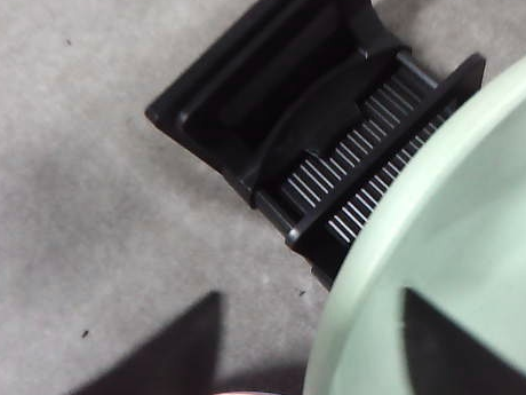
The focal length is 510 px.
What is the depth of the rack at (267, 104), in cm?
25.6
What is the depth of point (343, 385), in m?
0.13
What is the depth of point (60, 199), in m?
0.30
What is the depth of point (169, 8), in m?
0.32
